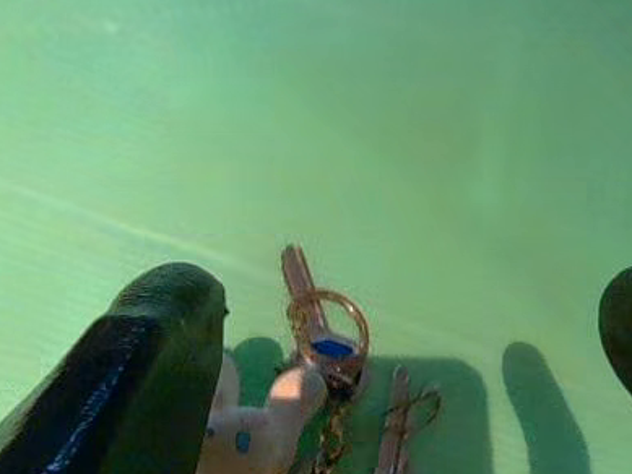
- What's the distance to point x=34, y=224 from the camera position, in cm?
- 16.6 cm.
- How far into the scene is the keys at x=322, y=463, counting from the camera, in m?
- 0.145 m.
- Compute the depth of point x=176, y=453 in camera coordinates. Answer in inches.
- 3.2 in.
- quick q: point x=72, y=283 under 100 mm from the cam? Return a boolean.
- False
